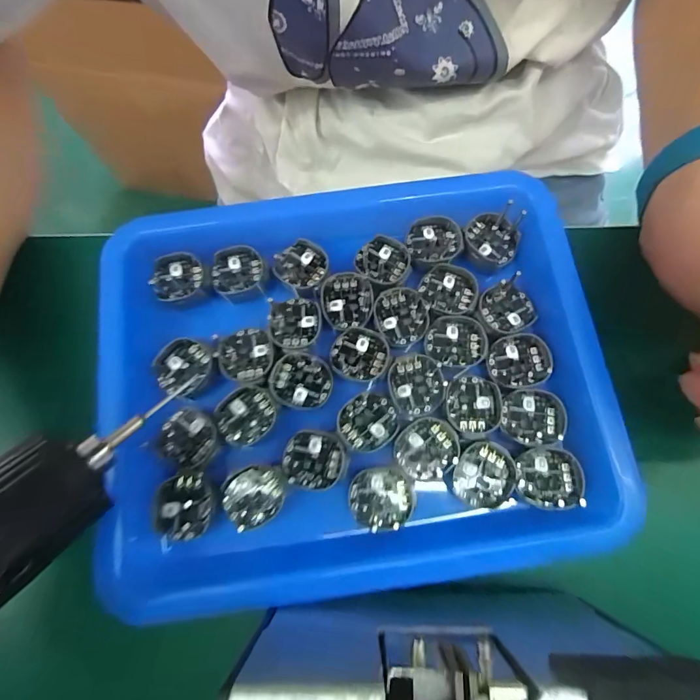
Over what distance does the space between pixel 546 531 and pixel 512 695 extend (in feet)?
0.215

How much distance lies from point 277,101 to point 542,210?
21.1 centimetres

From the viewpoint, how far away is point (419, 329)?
0.625 ft

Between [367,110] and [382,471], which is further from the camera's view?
[367,110]

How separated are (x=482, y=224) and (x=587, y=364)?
8.4 centimetres

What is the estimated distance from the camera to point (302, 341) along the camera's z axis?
0.622ft

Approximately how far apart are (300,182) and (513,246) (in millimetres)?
184

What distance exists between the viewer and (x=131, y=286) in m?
0.186

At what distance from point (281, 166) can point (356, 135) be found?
0.208 ft

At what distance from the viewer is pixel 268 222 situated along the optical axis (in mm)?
197

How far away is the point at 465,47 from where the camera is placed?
22.9 cm

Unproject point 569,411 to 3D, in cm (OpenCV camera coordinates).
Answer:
(9.6, 2.7, 17.5)

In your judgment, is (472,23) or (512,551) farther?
(472,23)

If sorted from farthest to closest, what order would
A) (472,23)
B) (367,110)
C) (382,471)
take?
(367,110) > (472,23) > (382,471)

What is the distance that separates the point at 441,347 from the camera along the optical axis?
188mm

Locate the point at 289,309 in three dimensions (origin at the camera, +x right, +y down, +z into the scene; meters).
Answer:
(-0.030, -0.020, 0.195)

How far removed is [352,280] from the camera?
197mm

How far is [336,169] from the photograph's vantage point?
307 mm

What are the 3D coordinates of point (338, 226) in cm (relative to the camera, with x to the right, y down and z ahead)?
(-0.6, -6.3, 20.1)

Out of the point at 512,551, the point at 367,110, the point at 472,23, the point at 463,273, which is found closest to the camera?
the point at 512,551

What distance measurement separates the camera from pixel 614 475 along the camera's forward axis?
6.29 inches

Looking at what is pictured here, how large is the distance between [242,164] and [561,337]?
29.2cm

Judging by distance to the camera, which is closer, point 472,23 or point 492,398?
point 492,398
